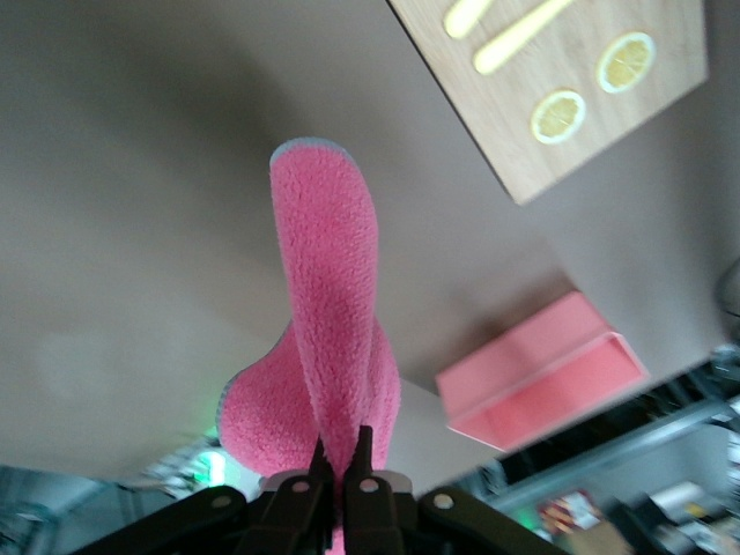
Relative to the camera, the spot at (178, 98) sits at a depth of 0.389 meters.
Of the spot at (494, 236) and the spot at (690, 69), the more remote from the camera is the spot at (494, 236).
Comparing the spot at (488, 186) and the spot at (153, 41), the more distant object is the spot at (488, 186).
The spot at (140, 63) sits 0.364 meters from the camera.
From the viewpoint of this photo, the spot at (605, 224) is 0.637 meters away.
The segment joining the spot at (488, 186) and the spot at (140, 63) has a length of 0.378 meters.
